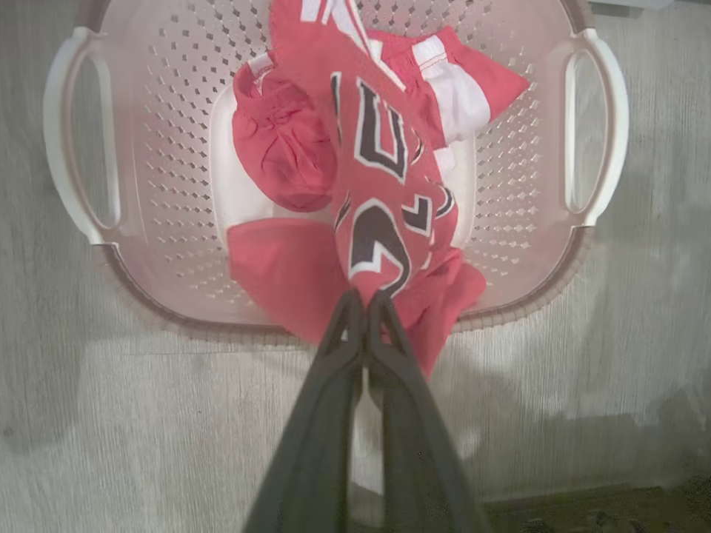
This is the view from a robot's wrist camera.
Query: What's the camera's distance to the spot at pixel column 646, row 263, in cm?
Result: I'd say 40.3 centimetres.
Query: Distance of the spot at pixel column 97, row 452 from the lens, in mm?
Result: Looks like 368 millimetres.
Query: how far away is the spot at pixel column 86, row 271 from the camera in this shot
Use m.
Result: Estimated at 0.357 metres.
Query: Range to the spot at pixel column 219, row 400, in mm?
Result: About 374 millimetres.
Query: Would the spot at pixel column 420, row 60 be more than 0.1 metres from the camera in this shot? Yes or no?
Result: yes
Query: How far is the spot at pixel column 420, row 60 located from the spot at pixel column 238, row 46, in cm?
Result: Close to 13.6 centimetres.
